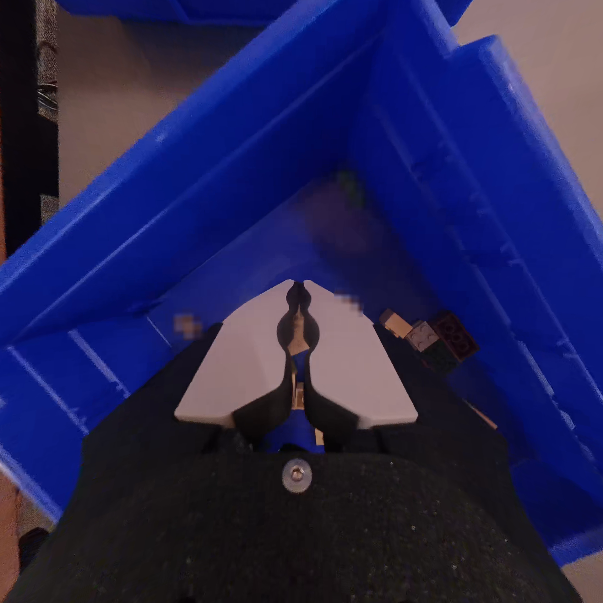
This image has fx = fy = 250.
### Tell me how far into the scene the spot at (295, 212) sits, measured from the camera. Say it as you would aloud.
one hundred seventy millimetres

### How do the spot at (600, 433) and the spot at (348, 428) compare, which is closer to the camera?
the spot at (348, 428)

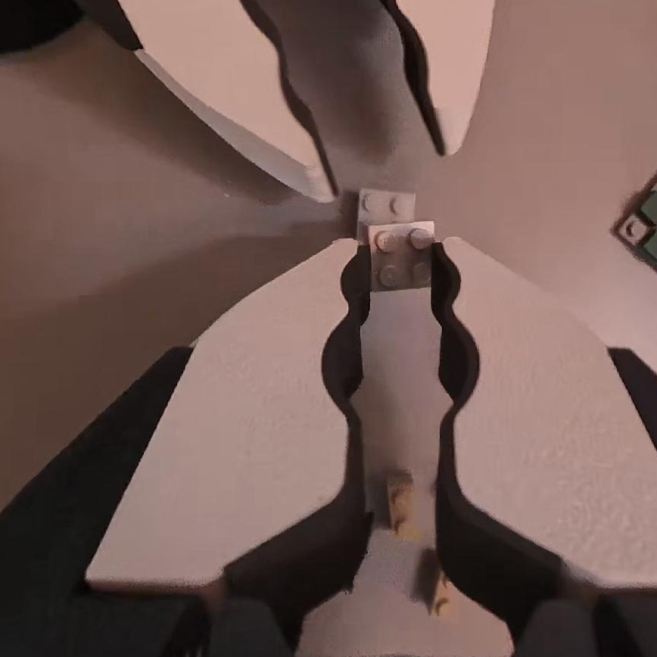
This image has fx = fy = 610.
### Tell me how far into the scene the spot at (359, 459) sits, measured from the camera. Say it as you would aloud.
seventy-nine millimetres

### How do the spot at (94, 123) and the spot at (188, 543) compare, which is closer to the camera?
the spot at (188, 543)

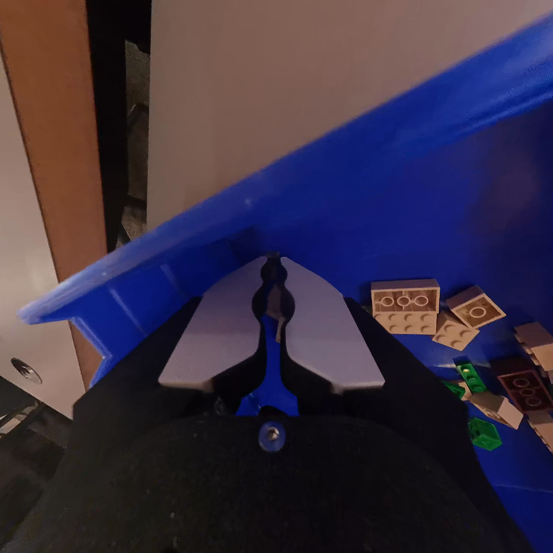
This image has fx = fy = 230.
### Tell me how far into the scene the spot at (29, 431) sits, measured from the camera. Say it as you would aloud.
one thousand two hundred eleven millimetres

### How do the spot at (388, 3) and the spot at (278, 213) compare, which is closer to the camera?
the spot at (388, 3)

